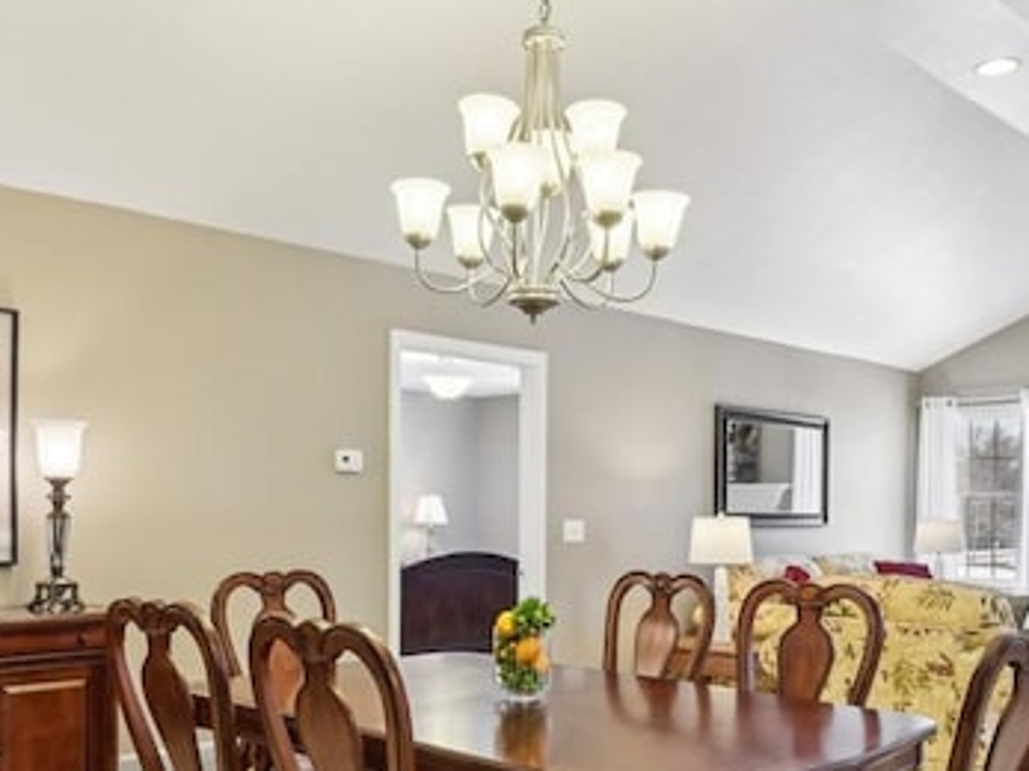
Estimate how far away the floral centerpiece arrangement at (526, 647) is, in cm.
261.1
